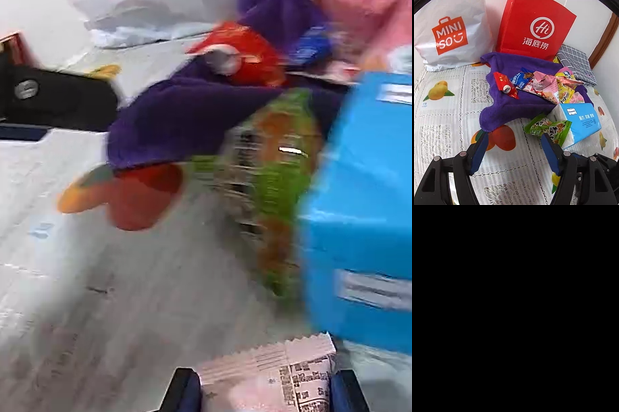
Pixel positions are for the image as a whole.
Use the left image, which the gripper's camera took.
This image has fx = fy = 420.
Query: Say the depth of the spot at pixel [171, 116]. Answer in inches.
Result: 8.7 in
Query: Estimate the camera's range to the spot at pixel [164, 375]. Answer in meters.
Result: 0.141 m
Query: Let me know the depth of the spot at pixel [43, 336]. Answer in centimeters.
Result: 17.0 cm
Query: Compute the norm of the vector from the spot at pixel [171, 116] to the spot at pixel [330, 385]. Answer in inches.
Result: 6.4 in
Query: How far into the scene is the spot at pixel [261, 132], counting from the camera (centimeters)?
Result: 13.9 cm
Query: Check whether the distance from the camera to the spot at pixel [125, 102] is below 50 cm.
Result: yes
